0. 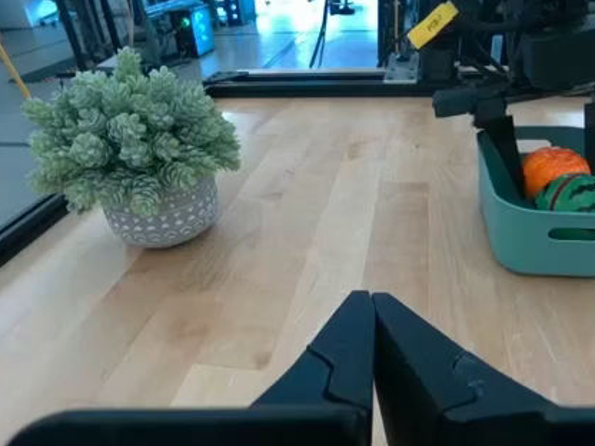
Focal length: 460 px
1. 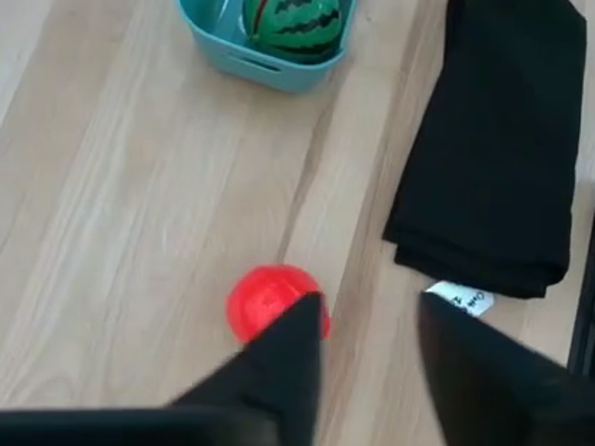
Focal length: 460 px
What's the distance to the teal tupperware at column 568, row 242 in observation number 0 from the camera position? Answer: Looks like 30.2 centimeters.
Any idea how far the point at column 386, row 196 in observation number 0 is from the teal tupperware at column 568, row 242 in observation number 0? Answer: ~17.9 centimeters
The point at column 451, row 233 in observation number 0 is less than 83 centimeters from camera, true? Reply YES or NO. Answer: YES
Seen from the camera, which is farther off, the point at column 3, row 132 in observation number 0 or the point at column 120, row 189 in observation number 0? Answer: The point at column 3, row 132 in observation number 0 sits farther back.
